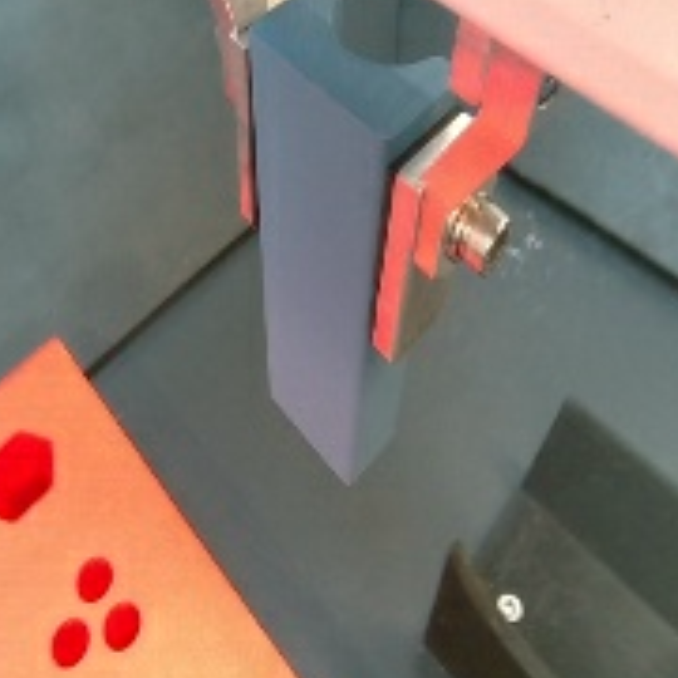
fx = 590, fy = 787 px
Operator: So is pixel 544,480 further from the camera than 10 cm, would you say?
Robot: Yes.
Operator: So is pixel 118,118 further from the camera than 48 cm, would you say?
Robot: No.
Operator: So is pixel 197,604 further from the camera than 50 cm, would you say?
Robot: No.
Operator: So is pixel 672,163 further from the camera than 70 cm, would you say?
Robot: No.
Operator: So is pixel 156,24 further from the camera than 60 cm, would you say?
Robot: No.
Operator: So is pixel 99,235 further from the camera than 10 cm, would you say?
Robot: Yes.
